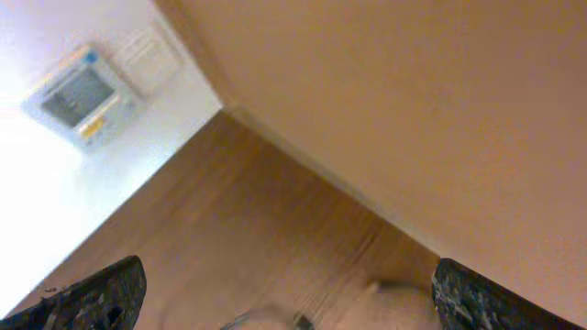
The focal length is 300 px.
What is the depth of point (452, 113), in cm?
23.4
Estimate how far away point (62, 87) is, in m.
0.400
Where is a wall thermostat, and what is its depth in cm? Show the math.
Position in the image: (83, 102)
Opposite edges: (52, 72), (114, 135)
Span in the image = √((114 - 52)² + (135 - 72)²) = 88 px
True span ≈ 12.8 cm
Distance = focal length · true span / span in the image = 300 · 12.8 / 88 = 43.6 cm
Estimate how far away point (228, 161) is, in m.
0.600
